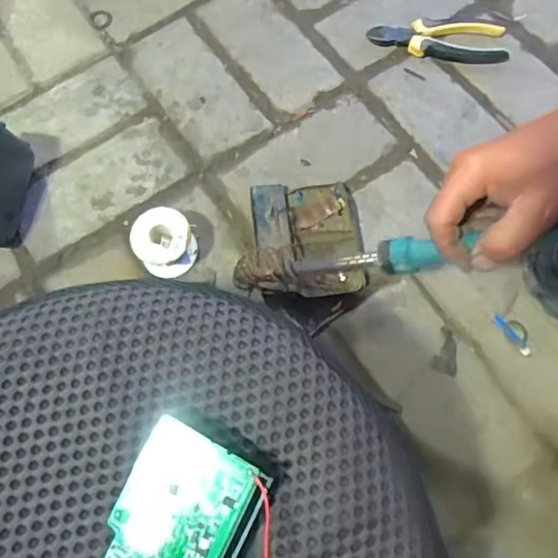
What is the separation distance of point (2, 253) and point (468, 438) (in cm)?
46.5

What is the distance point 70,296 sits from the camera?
29.8 centimetres

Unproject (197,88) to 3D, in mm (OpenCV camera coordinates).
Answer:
(-92, -217, 580)

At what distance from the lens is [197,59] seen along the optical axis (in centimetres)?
59.1

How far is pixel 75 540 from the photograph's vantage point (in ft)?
0.896

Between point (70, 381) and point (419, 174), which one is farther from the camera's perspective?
point (419, 174)

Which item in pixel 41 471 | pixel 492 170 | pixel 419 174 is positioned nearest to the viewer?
pixel 41 471

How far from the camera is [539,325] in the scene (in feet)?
1.687

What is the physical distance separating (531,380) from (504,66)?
342 mm

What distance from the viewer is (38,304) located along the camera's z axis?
11.61 inches

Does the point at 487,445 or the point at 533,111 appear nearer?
the point at 487,445

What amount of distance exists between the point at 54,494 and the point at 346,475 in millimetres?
142

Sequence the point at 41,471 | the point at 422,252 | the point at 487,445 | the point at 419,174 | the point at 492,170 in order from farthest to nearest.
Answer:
the point at 419,174, the point at 487,445, the point at 422,252, the point at 492,170, the point at 41,471

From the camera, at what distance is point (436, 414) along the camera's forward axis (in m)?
0.497

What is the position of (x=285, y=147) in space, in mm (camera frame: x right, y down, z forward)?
(7, -143, 559)

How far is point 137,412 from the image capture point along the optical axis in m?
0.281

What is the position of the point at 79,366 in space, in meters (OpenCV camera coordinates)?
(-0.103, 0.044, 0.282)

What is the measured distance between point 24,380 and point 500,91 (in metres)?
0.554

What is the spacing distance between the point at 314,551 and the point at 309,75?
47.3 centimetres

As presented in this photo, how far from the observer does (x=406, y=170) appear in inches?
22.05

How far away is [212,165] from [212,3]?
21.6 cm

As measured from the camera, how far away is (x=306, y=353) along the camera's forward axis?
290 millimetres

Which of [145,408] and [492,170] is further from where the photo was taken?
[492,170]
